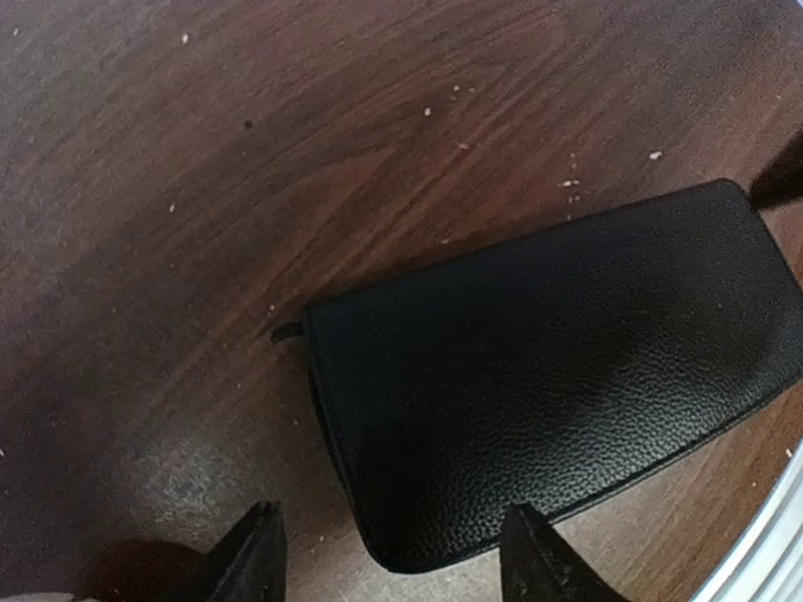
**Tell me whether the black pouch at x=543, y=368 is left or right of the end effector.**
To reach the black pouch at x=543, y=368, the hand has to go right.

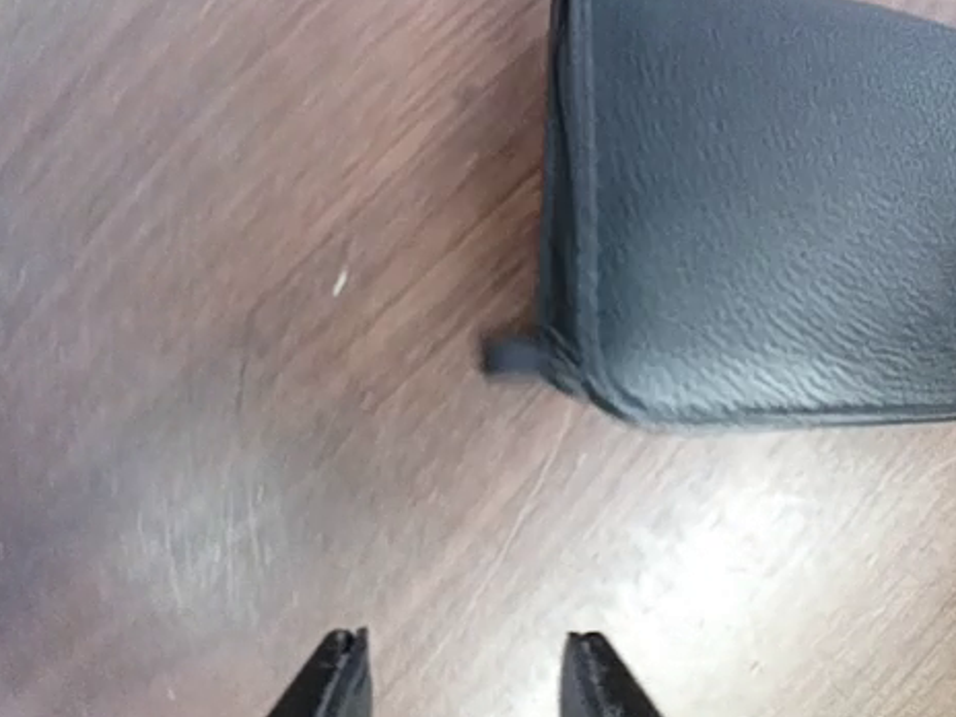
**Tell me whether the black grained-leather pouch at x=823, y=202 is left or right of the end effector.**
To reach the black grained-leather pouch at x=823, y=202, the hand has to go right.

